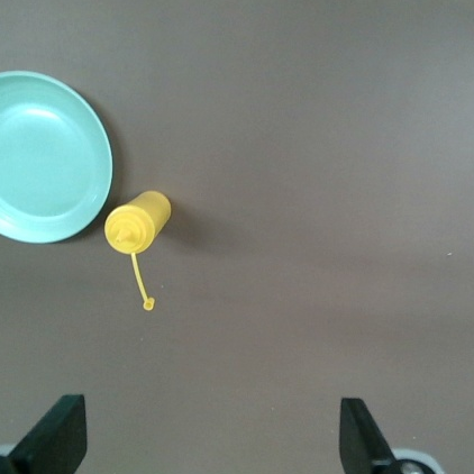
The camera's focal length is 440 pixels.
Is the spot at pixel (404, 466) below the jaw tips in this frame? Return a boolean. True
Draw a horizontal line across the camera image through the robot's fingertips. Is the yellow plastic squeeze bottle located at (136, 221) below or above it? Above
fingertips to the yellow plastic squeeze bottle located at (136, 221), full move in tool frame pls 0.090 m to the left; 0.056 m up; 0.256 m forward
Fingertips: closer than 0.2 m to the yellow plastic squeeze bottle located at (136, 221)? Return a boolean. False
